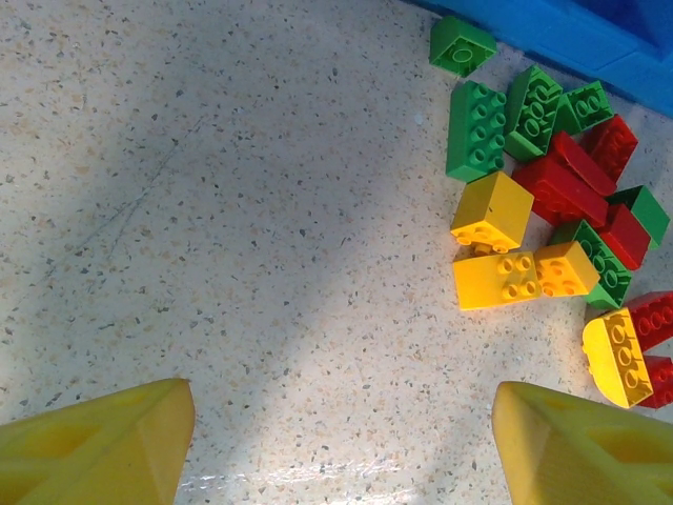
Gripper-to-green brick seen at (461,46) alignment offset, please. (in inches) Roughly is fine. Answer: right 3 inches and up 3 inches
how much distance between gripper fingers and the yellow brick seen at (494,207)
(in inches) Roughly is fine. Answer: 7 inches
